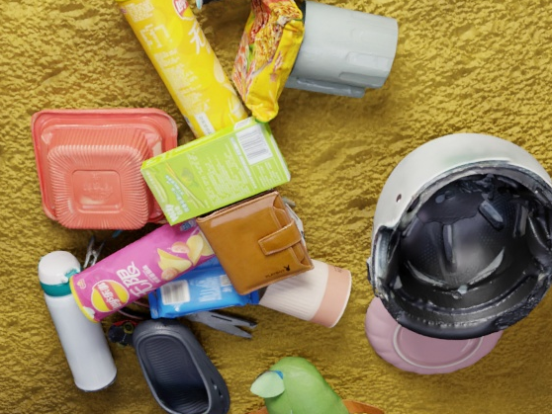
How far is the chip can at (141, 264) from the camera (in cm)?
117.5
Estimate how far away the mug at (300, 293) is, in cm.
123.1
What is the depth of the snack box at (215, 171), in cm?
106.2
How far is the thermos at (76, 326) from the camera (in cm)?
130.7
